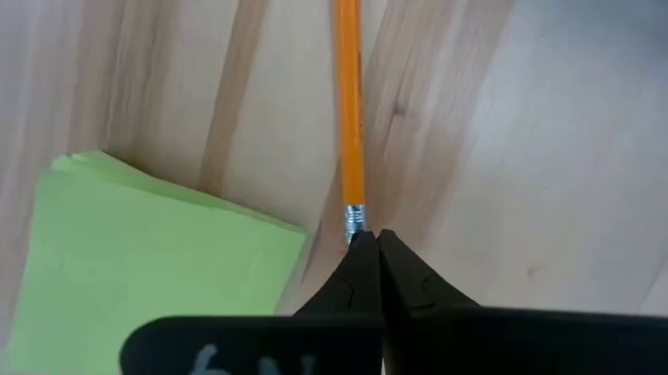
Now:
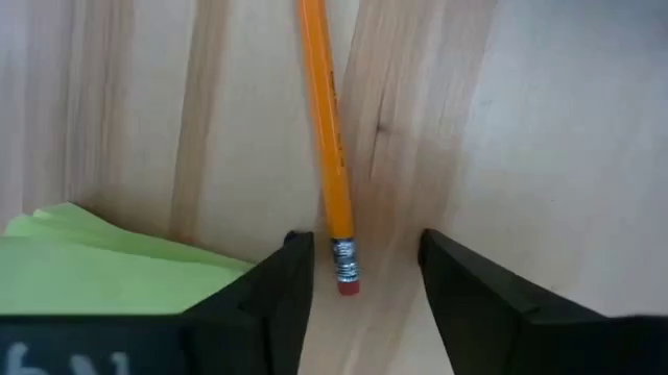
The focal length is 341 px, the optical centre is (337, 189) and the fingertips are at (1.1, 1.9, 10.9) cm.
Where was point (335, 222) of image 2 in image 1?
[348, 189]
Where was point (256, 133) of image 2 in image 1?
[284, 110]
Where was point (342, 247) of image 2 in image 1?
[351, 215]
